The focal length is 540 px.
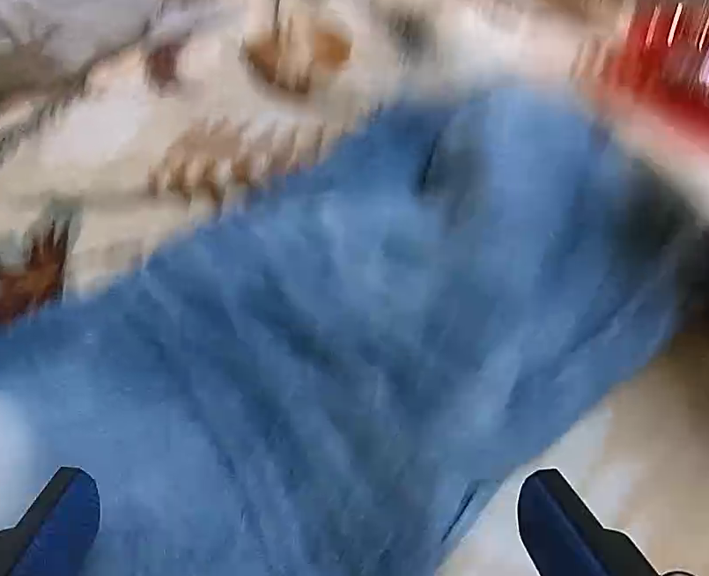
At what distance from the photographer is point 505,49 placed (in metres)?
0.41

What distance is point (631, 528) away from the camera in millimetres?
149

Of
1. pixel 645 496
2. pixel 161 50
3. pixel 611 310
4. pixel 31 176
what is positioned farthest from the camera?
pixel 161 50

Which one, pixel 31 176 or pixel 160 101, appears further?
pixel 160 101

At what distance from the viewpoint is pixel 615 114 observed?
1.085ft

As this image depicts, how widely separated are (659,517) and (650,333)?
2.69 inches

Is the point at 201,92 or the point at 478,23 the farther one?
the point at 478,23

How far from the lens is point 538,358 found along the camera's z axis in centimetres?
17.2

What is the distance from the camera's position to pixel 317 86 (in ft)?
1.19

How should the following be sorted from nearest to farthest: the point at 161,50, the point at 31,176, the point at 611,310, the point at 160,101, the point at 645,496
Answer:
the point at 645,496 → the point at 611,310 → the point at 31,176 → the point at 160,101 → the point at 161,50

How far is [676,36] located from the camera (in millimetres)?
372

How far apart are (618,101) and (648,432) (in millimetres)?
267

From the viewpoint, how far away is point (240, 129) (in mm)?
336

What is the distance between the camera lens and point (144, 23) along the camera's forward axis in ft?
1.40

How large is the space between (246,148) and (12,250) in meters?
0.15

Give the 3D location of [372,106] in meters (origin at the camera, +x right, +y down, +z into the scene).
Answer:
(0.013, -0.115, 0.330)

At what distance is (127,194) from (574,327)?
0.811ft

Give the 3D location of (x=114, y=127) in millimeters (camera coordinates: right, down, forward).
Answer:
(-172, -120, 353)

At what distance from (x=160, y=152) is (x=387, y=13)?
0.28 m

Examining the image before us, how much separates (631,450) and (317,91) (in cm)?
30.1

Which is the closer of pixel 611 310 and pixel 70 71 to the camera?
pixel 611 310

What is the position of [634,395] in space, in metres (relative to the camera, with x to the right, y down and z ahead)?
(0.107, 0.038, 0.182)

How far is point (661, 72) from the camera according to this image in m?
0.34
